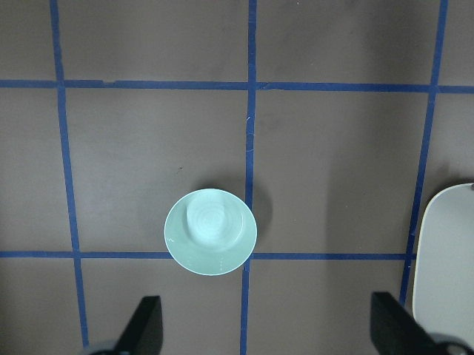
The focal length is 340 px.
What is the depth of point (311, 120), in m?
0.45
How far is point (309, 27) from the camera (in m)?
0.42
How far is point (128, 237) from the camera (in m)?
0.49
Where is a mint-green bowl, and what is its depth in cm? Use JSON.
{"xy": [209, 231], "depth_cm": 48.4}
